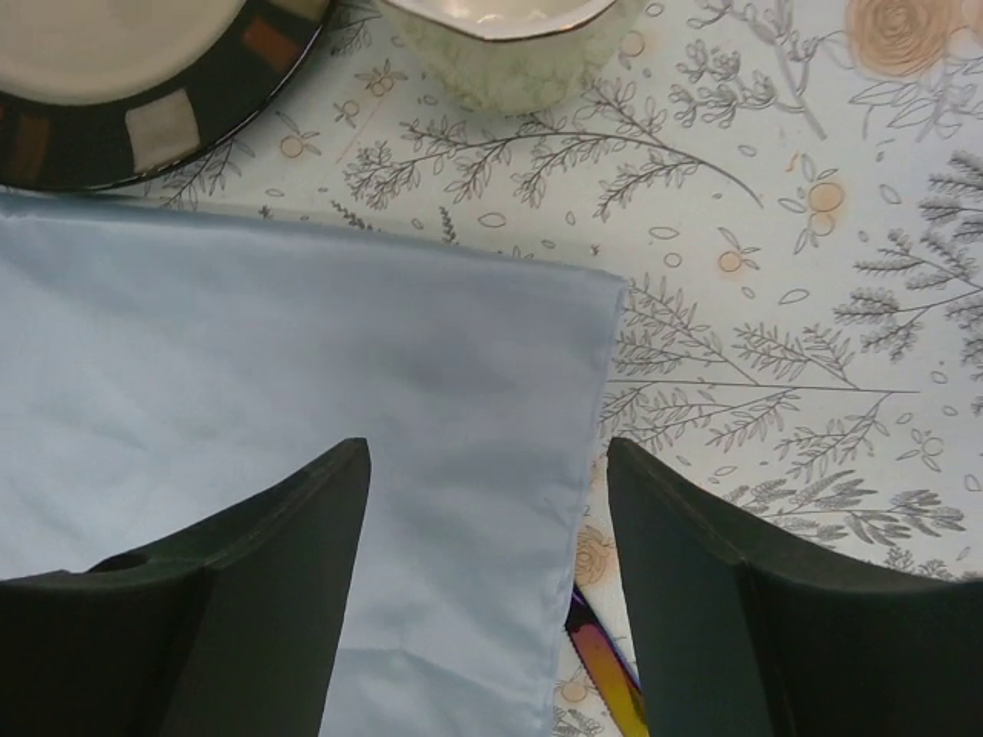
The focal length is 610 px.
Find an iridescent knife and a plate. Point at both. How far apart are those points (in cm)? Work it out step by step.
Iridescent knife: at (605, 667), depth ~ 27.3 cm
Plate: at (120, 91), depth ~ 21.9 cm
Offset across the image ~ 30.2 cm
Depth offset = 27.3 - 21.9 = 5.4 cm
Distance = sqrt(offset across the image**2 + depth offset**2) = sqrt(30.2**2 + 5.4**2) = 30.7 cm
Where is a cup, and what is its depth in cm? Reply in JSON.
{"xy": [513, 57], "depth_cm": 13.3}
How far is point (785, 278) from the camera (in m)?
0.236
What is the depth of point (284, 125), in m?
0.232
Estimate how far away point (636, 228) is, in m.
0.235
